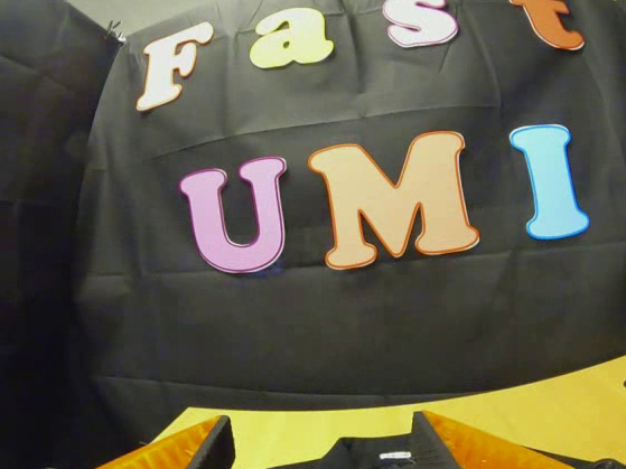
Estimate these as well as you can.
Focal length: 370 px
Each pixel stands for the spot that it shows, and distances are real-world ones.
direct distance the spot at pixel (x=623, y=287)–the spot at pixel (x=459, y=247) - 42.6 cm
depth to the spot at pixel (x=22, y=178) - 63.8 cm
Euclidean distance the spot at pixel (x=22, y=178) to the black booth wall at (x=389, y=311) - 94.1 cm
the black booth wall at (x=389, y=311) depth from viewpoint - 73.1 cm
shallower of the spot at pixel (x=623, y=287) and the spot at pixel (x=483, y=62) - the spot at pixel (x=623, y=287)
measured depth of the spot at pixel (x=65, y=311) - 79.9 cm
